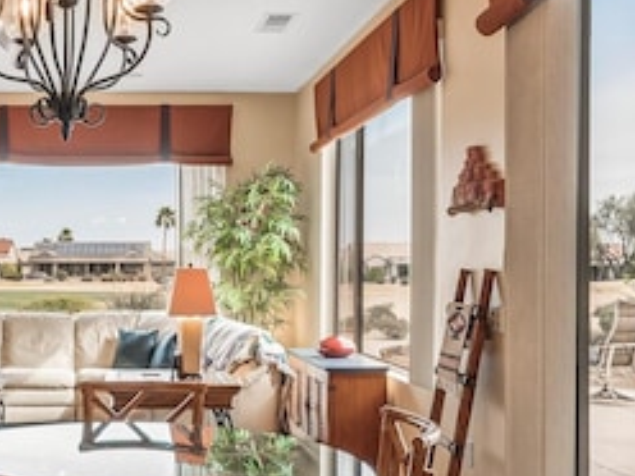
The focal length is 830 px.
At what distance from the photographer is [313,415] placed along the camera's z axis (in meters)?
4.92

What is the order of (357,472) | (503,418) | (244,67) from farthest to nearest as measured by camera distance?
(244,67)
(503,418)
(357,472)

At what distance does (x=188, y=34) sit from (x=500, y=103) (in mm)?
2472

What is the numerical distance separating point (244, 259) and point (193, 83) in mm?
1516

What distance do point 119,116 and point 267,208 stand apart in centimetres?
154

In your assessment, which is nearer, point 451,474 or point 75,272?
point 451,474

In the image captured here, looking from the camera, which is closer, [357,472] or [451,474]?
[357,472]

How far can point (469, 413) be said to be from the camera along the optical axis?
3627mm

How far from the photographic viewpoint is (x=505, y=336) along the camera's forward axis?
334cm

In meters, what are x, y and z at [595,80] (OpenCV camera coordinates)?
(0.93, -0.54, 3.19)

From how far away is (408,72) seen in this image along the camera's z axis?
4444mm

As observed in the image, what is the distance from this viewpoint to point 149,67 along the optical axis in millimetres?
6181

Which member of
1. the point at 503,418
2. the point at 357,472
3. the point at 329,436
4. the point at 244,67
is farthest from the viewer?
the point at 244,67

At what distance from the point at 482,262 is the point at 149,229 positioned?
4.08 metres

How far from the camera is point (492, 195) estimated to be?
3.58 meters

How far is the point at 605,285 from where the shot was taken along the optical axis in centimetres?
306

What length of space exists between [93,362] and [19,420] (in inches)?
36.3

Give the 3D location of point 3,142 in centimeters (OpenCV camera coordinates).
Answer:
(-266, -82, 668)

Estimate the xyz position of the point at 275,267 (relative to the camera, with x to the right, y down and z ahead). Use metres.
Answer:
(-0.36, 0.23, 6.53)

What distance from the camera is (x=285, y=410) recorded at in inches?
208

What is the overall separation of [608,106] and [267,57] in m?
3.33

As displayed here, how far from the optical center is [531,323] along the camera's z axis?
312cm
